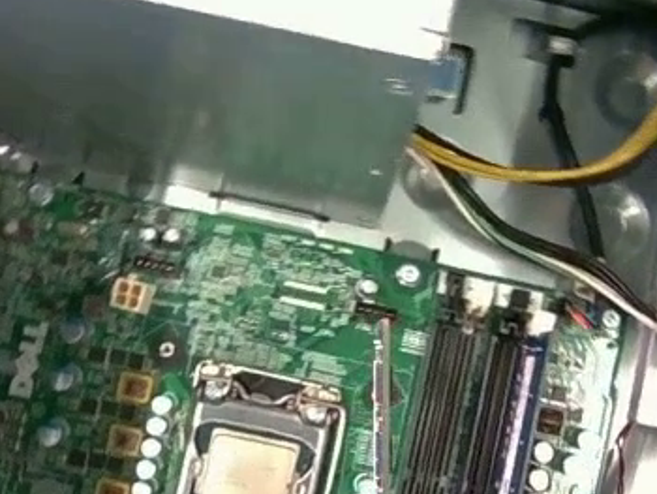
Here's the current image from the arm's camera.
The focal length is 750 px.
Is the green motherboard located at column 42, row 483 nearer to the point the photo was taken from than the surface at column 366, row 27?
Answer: nope
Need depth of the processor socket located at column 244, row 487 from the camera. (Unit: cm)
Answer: 24.2 cm
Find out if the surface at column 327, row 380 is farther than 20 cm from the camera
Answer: yep
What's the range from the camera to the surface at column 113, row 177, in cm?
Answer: 27.7 cm
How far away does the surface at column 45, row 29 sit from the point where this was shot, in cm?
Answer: 14.9 cm
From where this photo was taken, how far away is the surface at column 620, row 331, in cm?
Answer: 25.9 cm
